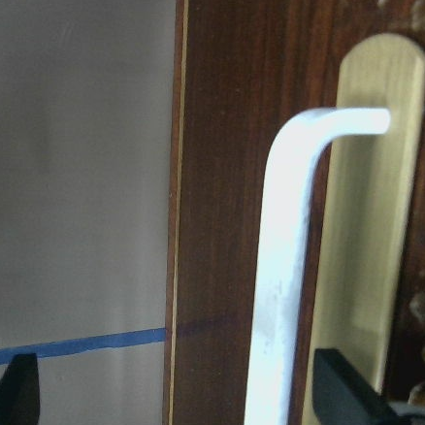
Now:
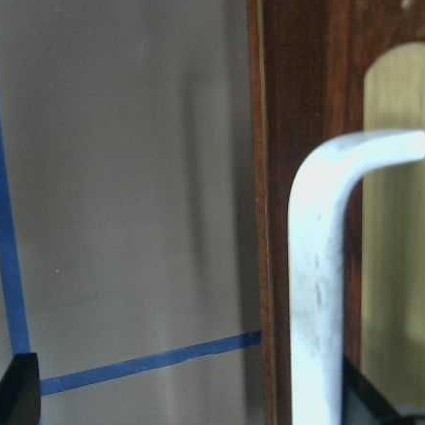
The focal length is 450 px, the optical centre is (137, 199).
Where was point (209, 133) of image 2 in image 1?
[127, 124]
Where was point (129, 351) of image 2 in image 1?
[25, 337]
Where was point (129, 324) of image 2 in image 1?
[27, 309]
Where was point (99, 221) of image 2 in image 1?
[4, 200]
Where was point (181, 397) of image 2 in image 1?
[77, 389]
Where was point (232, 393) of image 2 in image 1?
[130, 389]
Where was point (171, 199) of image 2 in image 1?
[82, 186]
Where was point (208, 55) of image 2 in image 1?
[132, 47]
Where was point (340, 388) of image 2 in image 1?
on the gripper
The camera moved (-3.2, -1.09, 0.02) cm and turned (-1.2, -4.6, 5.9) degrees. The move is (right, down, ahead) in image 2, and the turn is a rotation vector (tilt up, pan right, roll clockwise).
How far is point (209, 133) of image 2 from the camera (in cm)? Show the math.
Same point in image 1: (127, 124)
Lens distortion: small
Without the rotation = (127, 124) rotated by (1.2, 4.6, -5.9) degrees = (155, 114)
Disparity in x = 155 - 209 = -54 px
Pixels from centre = 155 - 137 = 18 px
Depth = (focal length * move right - pixels from centre * move ahead) / disparity = (450 * (-3.2) - 18 * 0.02) / (-54) = (-1440 - 0.36) / (-54) = -1440.36 / (-54) = 26.7 cm
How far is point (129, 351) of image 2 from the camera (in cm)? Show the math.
Same point in image 1: (25, 337)
Lens distortion: small
Without the rotation = (25, 337) rotated by (1.2, 4.6, -5.9) degrees = (77, 333)
Disparity in x = 77 - 129 = -52 px
Pixels from centre = 77 - 137 = -60 px
Depth = (focal length * move right - pixels from centre * move ahead) / disparity = (450 * (-3.2) - (-60) * 0.02) / (-52) = (-1440 - (-1.2)) / (-52) = -1438.8 / (-52) = 27.7 cm
